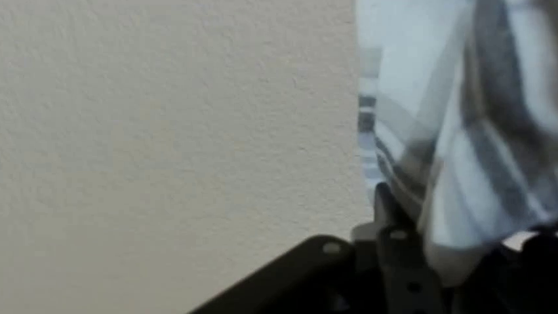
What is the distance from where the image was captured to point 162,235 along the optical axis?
1.984ft

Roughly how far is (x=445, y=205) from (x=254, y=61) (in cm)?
46.0

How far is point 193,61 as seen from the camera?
53.7cm

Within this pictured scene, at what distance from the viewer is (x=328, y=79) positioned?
0.580m

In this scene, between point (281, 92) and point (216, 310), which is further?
point (281, 92)

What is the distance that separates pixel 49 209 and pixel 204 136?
187 mm

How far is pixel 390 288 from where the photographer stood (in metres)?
0.096

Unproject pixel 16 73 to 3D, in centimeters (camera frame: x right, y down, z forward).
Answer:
(-25.8, -8.2, 50.3)

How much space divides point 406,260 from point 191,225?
0.520 metres

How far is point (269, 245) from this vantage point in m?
0.651

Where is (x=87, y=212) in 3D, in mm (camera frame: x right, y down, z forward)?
(-217, 64, 570)

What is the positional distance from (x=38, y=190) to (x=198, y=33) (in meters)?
0.244

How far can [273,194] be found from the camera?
622 millimetres

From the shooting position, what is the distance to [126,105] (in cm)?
53.7

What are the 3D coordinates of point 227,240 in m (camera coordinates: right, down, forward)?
(-0.066, 0.108, 0.630)

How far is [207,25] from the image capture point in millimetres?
528

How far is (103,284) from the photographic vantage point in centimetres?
60.8

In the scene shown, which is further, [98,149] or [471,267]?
[98,149]

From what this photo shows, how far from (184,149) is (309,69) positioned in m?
0.173

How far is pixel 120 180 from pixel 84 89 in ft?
0.356

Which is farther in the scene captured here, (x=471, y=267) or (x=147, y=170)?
(x=147, y=170)
